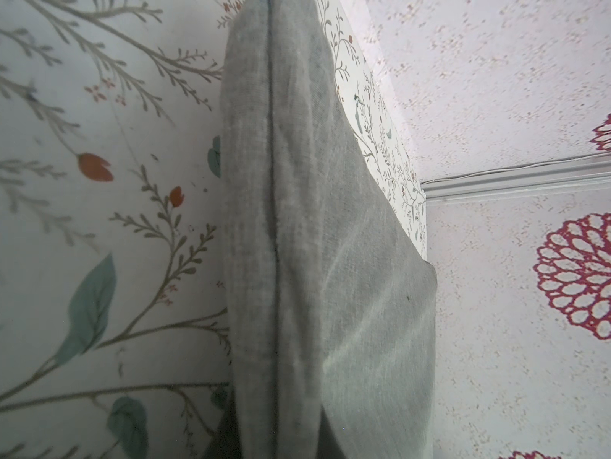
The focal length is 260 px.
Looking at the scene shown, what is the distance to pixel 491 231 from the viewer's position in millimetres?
576

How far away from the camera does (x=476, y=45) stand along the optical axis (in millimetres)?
327

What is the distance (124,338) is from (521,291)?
0.65 m

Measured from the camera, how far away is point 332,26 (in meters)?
0.25

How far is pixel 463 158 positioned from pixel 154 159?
1.940 ft

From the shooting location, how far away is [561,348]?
481mm

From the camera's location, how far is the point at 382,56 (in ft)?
1.09

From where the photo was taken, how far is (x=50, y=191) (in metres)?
0.07

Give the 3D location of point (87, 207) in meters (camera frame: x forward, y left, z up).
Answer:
(0.075, 0.069, 0.007)

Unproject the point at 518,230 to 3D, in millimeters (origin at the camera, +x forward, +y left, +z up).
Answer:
(555, -418, -1)

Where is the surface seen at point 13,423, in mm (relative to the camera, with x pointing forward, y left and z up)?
(58, 74, -46)

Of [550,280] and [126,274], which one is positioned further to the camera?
[550,280]

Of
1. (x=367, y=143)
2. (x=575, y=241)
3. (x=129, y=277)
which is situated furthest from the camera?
(x=575, y=241)

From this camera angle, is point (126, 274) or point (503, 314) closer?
point (126, 274)

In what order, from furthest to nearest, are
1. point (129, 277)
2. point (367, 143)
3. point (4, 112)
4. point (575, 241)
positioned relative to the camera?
point (575, 241), point (367, 143), point (129, 277), point (4, 112)

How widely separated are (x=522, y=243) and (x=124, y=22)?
67.5 cm

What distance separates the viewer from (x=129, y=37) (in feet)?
0.29

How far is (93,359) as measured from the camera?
0.07m

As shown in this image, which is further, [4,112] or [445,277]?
[445,277]

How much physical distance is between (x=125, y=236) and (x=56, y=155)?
0.096 ft

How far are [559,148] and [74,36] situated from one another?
0.68 meters

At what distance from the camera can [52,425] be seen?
6.4cm

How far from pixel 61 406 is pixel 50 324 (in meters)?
0.02
